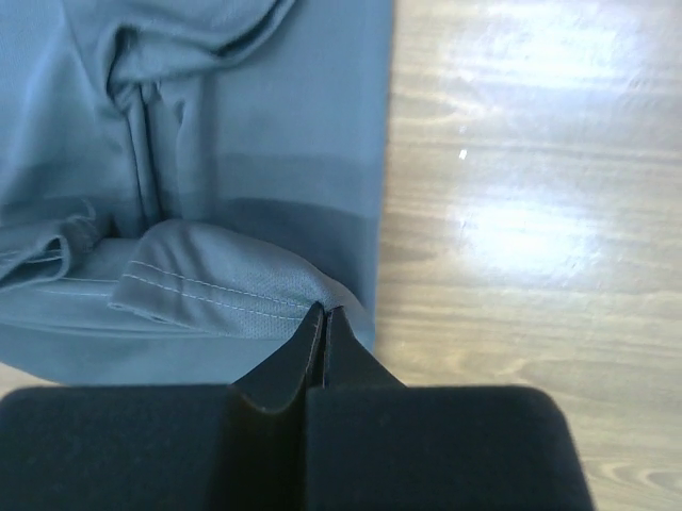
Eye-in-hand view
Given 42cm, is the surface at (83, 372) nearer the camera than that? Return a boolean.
True
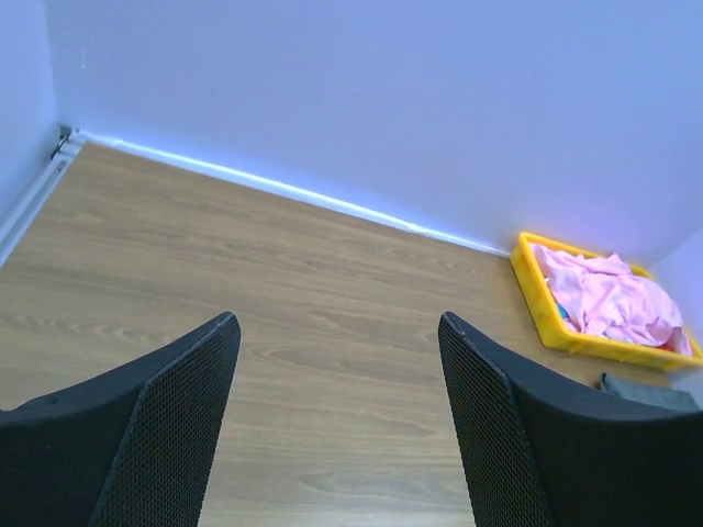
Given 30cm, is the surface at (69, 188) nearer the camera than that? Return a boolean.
False
